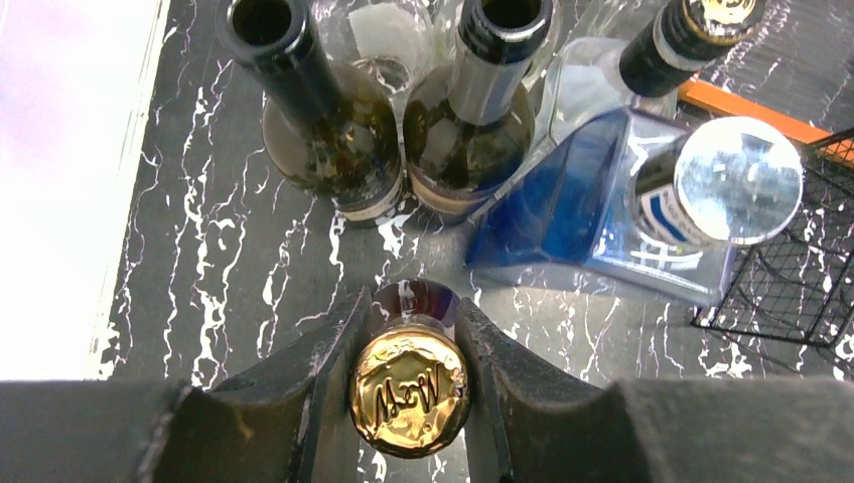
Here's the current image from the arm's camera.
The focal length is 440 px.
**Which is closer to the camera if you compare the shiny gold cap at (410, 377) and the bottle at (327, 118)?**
The shiny gold cap, I think.

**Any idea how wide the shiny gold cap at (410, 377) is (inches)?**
I'd say 1.1 inches.

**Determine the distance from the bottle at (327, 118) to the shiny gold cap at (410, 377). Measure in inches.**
Looks like 5.3 inches.

